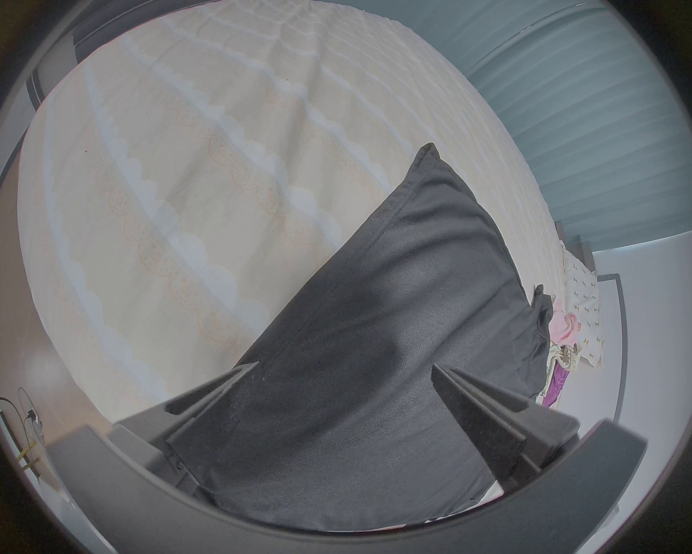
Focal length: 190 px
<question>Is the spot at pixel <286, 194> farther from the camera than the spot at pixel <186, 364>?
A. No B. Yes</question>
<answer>B.</answer>
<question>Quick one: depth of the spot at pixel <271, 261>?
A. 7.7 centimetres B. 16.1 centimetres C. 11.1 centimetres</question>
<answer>C.</answer>
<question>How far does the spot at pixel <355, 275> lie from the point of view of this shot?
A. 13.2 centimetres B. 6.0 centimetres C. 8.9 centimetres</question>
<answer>A.</answer>
